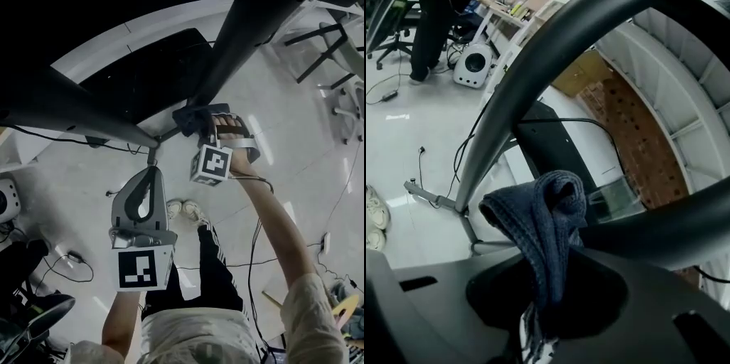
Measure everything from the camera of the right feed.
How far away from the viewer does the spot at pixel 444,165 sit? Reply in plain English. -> 0.588 m, roughly.
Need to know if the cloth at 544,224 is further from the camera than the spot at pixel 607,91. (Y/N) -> N
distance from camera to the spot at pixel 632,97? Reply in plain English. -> Roughly 0.736 m from the viewpoint.
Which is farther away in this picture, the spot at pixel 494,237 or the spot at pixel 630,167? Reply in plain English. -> The spot at pixel 630,167 lies farther out.
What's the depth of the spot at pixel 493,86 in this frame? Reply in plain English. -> Close to 0.796 m.
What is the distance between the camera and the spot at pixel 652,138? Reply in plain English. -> Estimated at 0.724 m.
